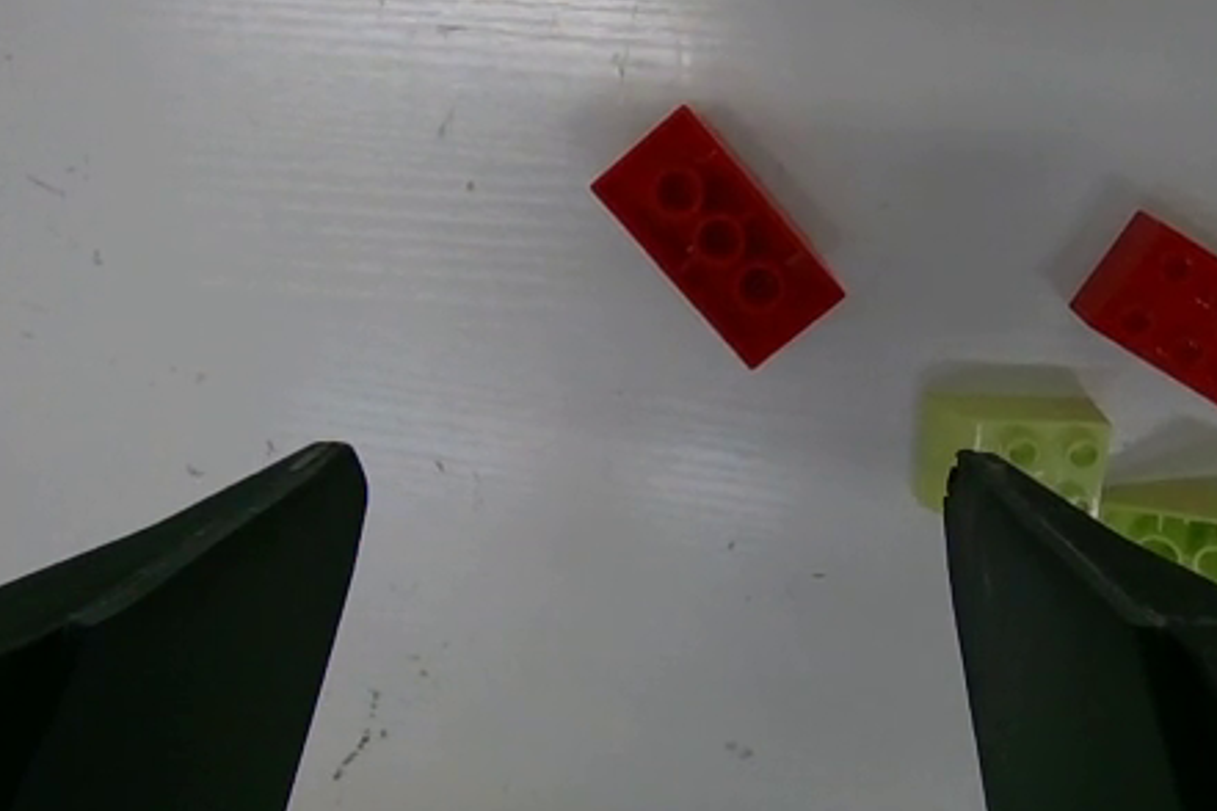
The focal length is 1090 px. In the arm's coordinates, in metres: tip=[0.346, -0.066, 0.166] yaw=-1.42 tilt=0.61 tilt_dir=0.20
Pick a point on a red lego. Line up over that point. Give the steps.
Red lego: at (683, 191)
Spot straight below the gripper: (677, 278)
Offset right in the picture ≈ 0.001 m
Offset up in the picture ≈ 0.021 m
Picture right, in the arm's axes = (cos(yaw), sin(yaw)) = (cos(-1.42), sin(-1.42)) = (0.150, -0.989)
Picture up, in the arm's axes = (-sin(yaw), cos(yaw)) = (0.989, 0.150)
Move = offset right × picture right + offset up × picture up = 0.001 × (0.150, -0.989) + 0.021 × (0.989, 0.150) = (0.021, 0.002) m
New position = tip + move = (0.346, -0.066) + (0.021, 0.002) = (0.367, -0.064) m
Length of the move = √(0.021² + 0.002²) = 0.021 m
Lined up before the move (within 0.02 m)? 0.021 ≥ 0.02, so no
